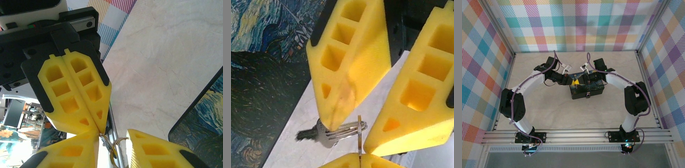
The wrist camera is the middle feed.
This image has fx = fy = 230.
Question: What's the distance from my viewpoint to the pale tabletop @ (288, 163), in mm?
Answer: 285 mm or so.

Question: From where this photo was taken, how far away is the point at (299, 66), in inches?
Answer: The camera is 8.0 in from the point at (299, 66).

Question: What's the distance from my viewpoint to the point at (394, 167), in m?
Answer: Its depth is about 0.076 m.

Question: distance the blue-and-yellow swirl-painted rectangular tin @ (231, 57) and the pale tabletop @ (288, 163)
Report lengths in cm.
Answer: Just about 17.0 cm.

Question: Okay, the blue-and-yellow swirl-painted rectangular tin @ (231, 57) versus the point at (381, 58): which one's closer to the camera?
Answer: The point at (381, 58) is nearer.

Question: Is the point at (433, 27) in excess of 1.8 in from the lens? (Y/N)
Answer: Y.

